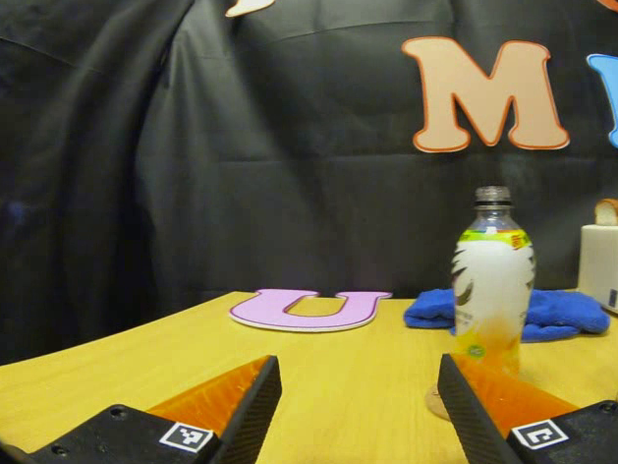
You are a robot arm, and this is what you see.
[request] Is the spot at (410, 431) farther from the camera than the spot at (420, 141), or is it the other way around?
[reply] As for the spot at (410, 431) and the spot at (420, 141), the farther away is the spot at (420, 141).
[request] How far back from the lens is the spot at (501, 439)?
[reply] The spot at (501, 439) lies at roughly 2 in from the camera.
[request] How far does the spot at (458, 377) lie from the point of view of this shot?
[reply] From the viewpoint of this photo, the spot at (458, 377) is 4 in away.
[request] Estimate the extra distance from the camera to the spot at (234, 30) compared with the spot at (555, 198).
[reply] The spot at (234, 30) is more remote from the camera than the spot at (555, 198) by 11 in.
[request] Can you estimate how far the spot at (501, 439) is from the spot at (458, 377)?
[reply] A straight line from the spot at (458, 377) to the spot at (501, 439) would be 2 in long.
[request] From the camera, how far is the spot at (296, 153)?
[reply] Along the camera's viewing axis, the spot at (296, 153) is 31 in out.
